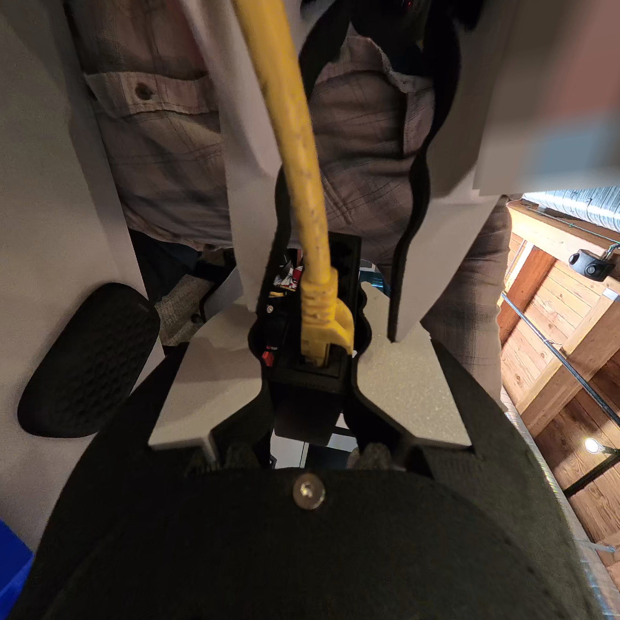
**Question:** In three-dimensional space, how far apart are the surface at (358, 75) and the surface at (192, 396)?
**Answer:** Taking depth into account, the surface at (358, 75) and the surface at (192, 396) are 30.0 centimeters apart.

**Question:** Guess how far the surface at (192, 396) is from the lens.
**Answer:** From the lens, the surface at (192, 396) is about 7.1 centimeters away.

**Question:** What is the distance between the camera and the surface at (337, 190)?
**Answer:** The camera is separated from the surface at (337, 190) by 29.7 centimeters.

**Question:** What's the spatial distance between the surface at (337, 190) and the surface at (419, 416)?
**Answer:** The distance from the surface at (337, 190) to the surface at (419, 416) is 28.3 centimeters.

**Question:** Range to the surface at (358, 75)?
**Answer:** The surface at (358, 75) lies at roughly 23.8 centimeters from the camera.

